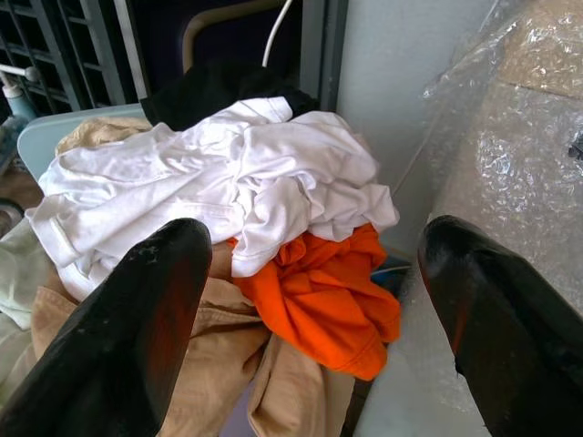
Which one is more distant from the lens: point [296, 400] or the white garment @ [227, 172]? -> The white garment @ [227, 172]
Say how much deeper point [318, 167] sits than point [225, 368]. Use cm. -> 6 cm
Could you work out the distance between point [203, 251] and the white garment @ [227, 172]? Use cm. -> 22 cm
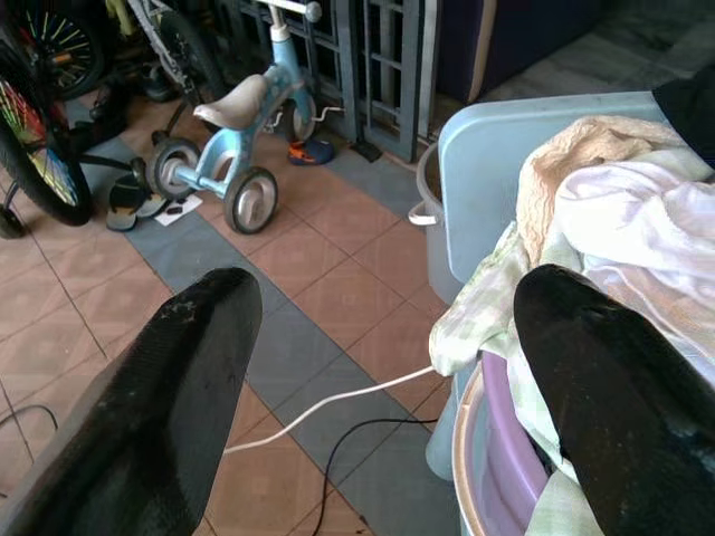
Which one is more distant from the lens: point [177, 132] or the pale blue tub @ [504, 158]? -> Point [177, 132]
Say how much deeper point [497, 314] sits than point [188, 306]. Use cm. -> 21 cm
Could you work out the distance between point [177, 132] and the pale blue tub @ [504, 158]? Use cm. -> 134 cm
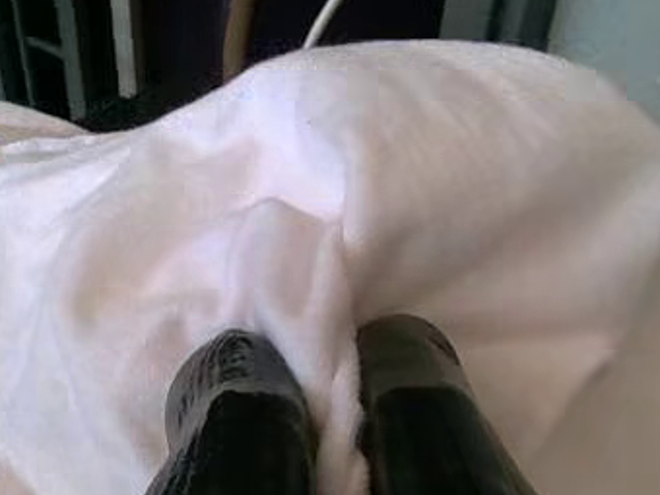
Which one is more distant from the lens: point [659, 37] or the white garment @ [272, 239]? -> Point [659, 37]
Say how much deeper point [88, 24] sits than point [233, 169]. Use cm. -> 109 cm
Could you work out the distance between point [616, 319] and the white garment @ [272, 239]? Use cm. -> 5 cm
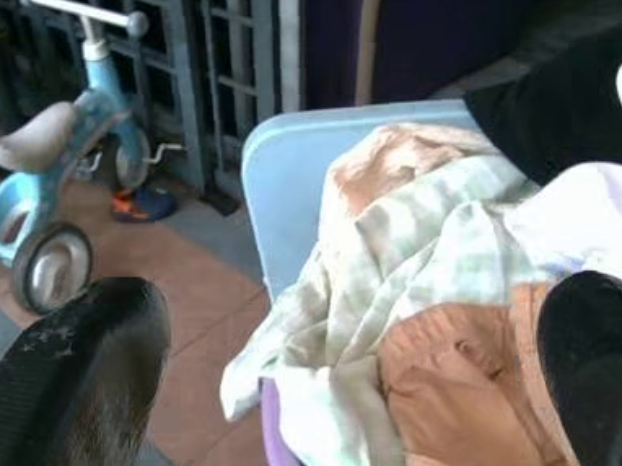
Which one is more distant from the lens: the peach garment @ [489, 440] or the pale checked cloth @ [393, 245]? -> The pale checked cloth
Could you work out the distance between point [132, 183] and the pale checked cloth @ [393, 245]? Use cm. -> 111 cm
